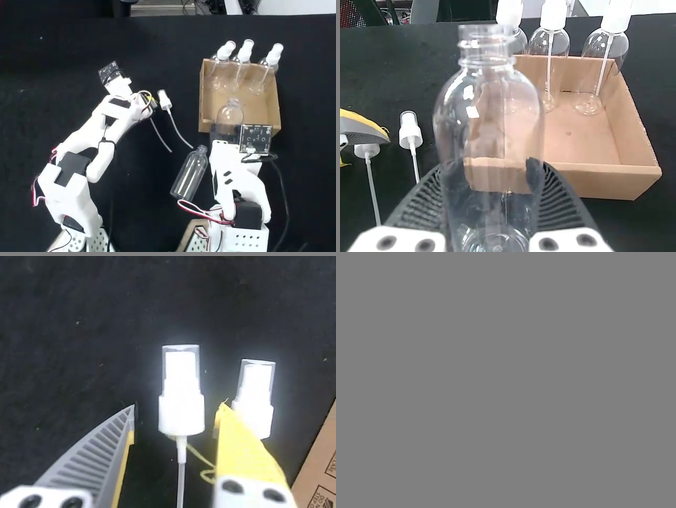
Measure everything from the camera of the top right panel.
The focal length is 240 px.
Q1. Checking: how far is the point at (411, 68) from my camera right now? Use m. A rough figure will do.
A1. 0.31 meters

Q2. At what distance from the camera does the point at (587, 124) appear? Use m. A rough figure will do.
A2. 0.26 meters

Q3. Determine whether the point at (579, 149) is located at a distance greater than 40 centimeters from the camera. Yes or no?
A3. no

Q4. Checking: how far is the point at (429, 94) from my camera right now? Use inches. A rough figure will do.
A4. 11 inches

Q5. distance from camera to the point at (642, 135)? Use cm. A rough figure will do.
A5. 20 centimeters

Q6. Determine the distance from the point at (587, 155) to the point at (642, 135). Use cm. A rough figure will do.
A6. 5 centimeters

